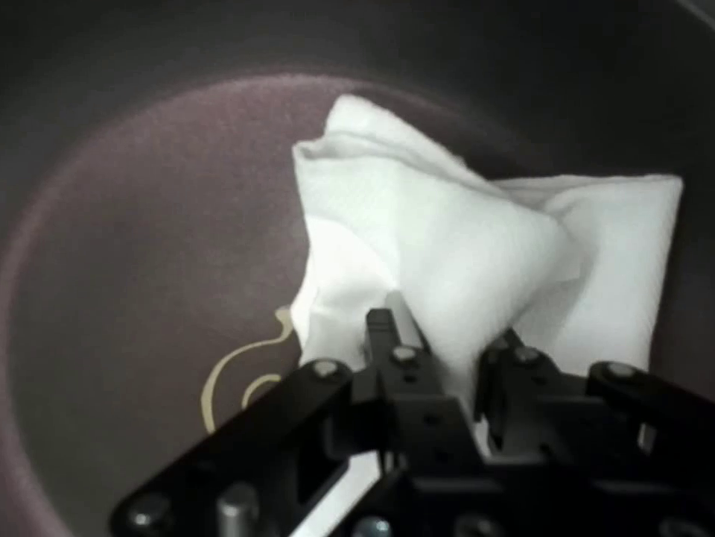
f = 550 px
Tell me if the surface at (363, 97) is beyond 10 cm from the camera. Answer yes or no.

yes

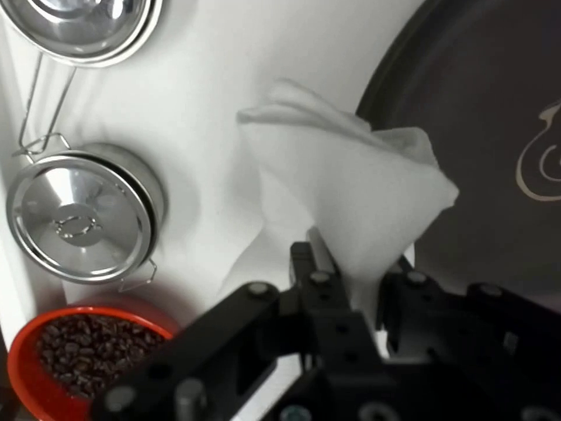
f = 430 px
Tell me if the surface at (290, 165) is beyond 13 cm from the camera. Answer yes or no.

yes

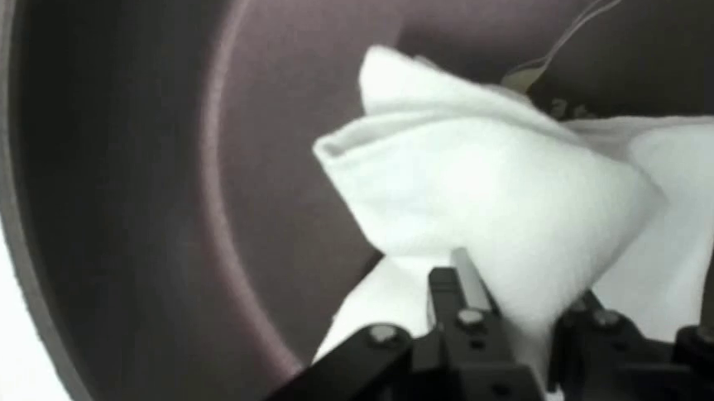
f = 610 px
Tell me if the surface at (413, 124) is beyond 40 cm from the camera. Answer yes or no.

no

